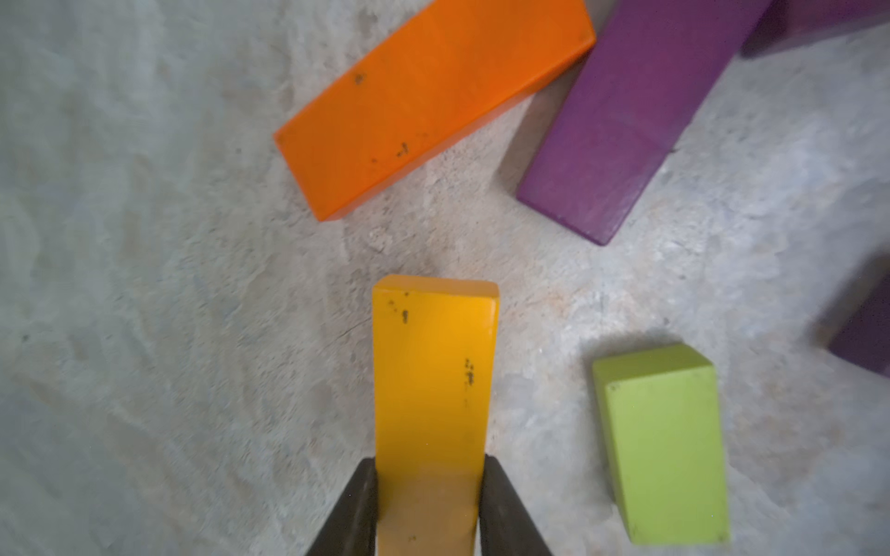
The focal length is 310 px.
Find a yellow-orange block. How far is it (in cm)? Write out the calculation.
Pixel: (434, 315)
Opposite edges: (375, 415), (487, 415)
Span in pixels = 487 - 375 = 112 px
Actual span ≈ 2.7 cm
Distance from the camera = focal length · actual span / span in pixels = 310 · 2.7 / 112 = 7.5 cm
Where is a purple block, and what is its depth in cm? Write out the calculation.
Pixel: (665, 47)
Opposite edges: (587, 61), (684, 127)
Span in pixels = √((684 - 587)² + (127 - 61)²) = 117 px
Actual span ≈ 2.8 cm
Distance from the camera = focal length · actual span / span in pixels = 310 · 2.8 / 117 = 7.4 cm
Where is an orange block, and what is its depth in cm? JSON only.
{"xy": [471, 54], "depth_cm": 8.0}
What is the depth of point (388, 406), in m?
0.07
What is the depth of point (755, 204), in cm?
8.6
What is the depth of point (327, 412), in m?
0.13
